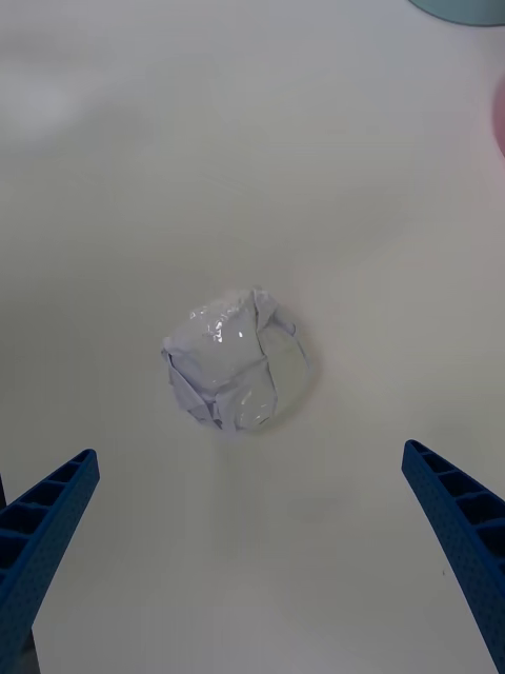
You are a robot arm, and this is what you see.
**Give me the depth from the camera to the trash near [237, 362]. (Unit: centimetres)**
about 20.0 centimetres

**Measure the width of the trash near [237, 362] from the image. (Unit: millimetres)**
about 71 millimetres

